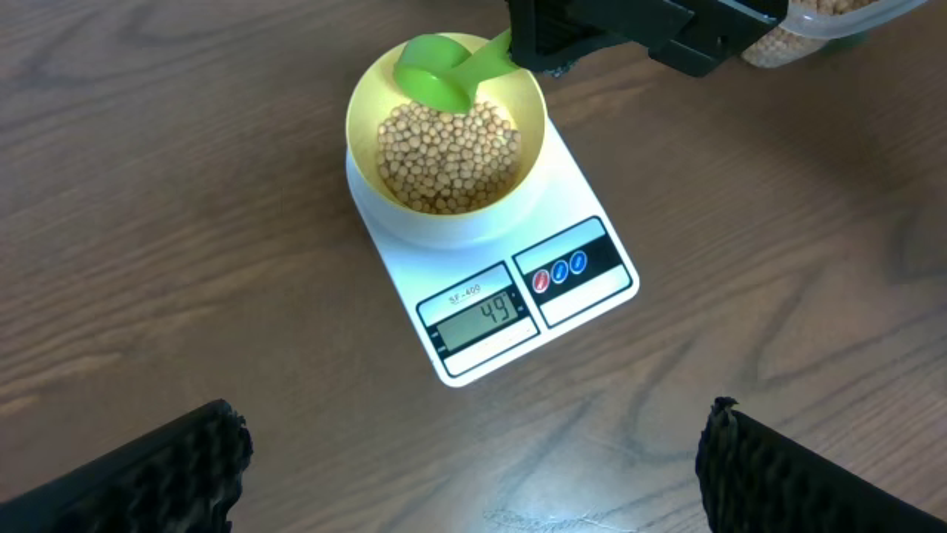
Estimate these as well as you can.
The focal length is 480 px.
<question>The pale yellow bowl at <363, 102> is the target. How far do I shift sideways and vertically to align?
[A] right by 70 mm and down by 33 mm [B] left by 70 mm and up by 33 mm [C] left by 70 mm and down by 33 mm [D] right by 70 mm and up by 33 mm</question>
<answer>[B] left by 70 mm and up by 33 mm</answer>
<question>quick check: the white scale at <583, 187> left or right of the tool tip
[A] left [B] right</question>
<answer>[B] right</answer>
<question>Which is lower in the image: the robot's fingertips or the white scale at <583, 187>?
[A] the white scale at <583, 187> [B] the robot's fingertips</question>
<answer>[B] the robot's fingertips</answer>
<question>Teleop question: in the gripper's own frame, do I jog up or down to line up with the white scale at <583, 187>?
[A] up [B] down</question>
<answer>[B] down</answer>
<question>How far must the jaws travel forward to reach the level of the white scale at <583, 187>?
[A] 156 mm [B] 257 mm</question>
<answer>[B] 257 mm</answer>
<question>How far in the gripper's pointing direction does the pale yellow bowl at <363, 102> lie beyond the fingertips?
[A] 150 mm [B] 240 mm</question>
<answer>[B] 240 mm</answer>
